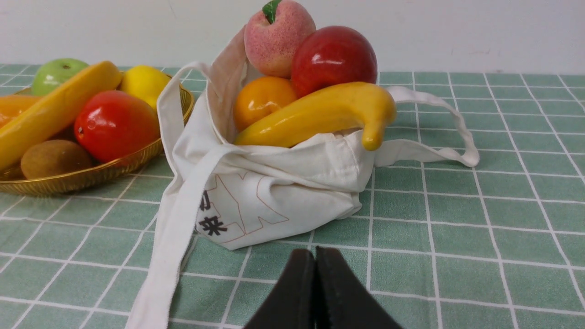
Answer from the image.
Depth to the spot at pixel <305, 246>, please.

13.5 inches

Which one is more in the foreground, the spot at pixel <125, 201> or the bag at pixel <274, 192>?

the bag at pixel <274, 192>

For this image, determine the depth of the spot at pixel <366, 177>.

13.4 inches

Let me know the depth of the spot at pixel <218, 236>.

13.0 inches

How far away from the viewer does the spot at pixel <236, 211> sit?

12.4 inches

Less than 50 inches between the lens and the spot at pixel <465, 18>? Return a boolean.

true

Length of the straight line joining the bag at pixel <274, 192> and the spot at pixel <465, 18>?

16.0 inches

